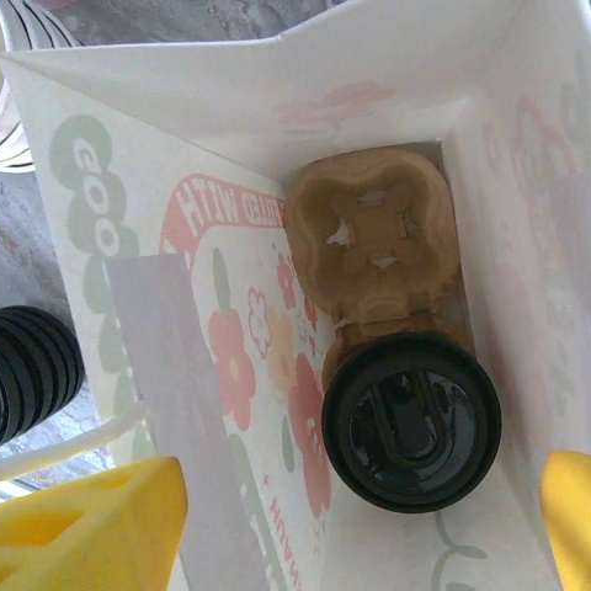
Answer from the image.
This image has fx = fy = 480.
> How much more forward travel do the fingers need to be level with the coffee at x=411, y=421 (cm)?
11cm.
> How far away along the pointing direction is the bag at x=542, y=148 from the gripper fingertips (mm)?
64mm.
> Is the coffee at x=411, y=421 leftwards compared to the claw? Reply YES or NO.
NO.
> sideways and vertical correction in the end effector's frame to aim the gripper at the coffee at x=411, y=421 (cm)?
Right 2cm / down 8cm.
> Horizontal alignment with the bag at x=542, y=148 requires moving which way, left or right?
Right.
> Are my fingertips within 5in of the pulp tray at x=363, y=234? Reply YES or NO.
NO.
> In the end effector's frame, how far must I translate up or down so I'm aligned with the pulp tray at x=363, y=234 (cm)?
Down 3cm.
